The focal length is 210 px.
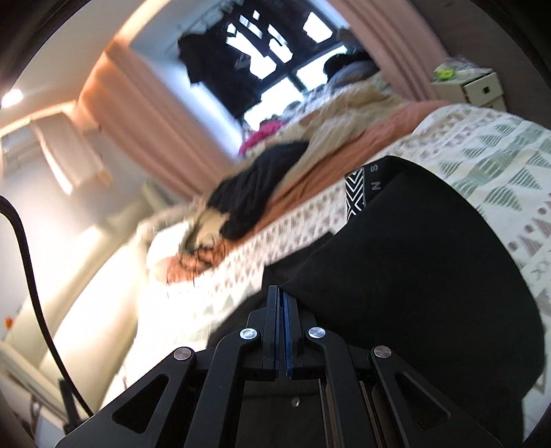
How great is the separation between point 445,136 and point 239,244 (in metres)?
0.740

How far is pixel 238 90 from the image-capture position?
140.0 cm

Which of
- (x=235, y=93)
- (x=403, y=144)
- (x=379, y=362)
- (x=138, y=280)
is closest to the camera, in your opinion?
(x=379, y=362)

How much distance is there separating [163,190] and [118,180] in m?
0.427

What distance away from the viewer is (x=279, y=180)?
78.6 cm

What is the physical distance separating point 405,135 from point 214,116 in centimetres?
158.4

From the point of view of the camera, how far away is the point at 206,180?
4.808ft

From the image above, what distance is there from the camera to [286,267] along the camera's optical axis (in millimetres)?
434

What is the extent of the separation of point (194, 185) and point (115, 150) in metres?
0.842

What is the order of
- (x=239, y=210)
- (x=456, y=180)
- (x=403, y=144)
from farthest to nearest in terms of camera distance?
(x=239, y=210), (x=403, y=144), (x=456, y=180)

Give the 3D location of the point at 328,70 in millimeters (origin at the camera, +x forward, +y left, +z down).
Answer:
(1325, -410, -1392)

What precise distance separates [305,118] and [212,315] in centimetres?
126.9

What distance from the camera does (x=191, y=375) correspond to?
60 mm

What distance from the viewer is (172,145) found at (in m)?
1.304

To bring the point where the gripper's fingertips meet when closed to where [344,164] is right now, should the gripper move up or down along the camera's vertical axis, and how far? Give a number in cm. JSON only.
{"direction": "up", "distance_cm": 27.3}

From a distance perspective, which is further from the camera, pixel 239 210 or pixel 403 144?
pixel 239 210

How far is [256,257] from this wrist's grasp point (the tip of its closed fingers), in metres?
0.489

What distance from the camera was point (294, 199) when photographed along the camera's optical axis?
69.9 centimetres

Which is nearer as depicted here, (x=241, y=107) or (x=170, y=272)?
(x=170, y=272)

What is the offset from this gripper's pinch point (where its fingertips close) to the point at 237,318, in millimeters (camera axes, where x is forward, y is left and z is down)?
(300, 90, 136)

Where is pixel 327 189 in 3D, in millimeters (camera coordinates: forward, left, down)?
(594, -142, -142)

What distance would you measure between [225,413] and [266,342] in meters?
0.038

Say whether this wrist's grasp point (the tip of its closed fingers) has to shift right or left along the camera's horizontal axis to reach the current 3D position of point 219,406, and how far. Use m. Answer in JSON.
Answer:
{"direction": "left", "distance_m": 0.018}

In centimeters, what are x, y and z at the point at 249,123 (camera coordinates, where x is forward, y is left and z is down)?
(207.1, 31.5, -124.7)

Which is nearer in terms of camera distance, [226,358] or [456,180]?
[226,358]

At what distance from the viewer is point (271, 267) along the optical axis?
0.454 meters

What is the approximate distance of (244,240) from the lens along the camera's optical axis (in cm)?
75.3
